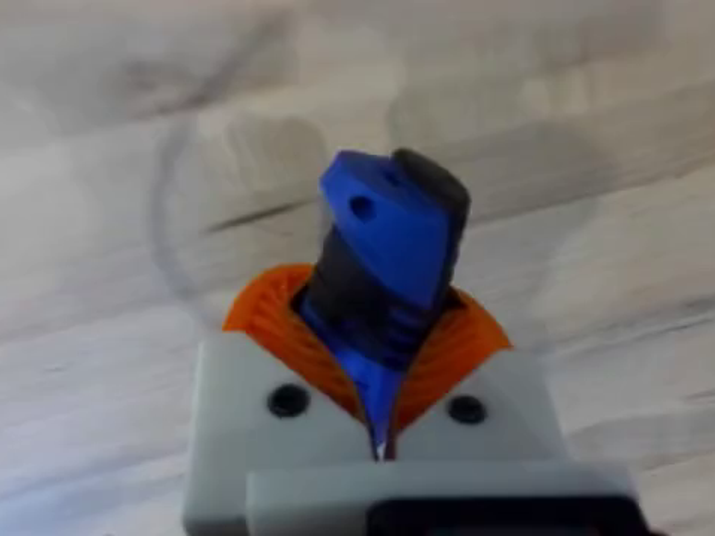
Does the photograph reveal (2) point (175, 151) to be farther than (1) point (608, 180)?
No

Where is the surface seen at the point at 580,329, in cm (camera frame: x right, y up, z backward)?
(13.3, -3.7, -32.2)

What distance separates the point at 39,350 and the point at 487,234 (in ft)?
0.82

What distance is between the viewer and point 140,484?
0.33 metres

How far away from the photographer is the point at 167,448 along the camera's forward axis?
1.051ft

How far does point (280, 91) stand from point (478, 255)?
0.14 m

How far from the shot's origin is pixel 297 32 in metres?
0.26

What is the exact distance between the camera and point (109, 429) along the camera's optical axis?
0.31 meters

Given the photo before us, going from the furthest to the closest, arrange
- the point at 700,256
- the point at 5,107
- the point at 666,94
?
the point at 700,256 > the point at 666,94 > the point at 5,107

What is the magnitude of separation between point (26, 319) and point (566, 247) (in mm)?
297

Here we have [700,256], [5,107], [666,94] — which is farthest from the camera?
[700,256]

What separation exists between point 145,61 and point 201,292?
119mm

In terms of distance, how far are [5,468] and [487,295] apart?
0.29 meters

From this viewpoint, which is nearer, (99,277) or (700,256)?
(99,277)

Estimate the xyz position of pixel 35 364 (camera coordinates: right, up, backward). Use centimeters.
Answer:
(-17.4, -5.2, -30.0)

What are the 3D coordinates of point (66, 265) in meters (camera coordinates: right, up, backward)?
(-0.151, 0.001, -0.287)

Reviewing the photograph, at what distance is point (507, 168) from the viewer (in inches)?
11.43

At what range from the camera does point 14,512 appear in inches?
12.71

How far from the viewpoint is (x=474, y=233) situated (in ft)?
0.98

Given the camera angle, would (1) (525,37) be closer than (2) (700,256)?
Yes

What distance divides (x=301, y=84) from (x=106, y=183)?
11.0cm

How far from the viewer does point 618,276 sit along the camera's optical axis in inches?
12.37

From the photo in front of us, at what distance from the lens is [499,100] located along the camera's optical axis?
0.28 metres
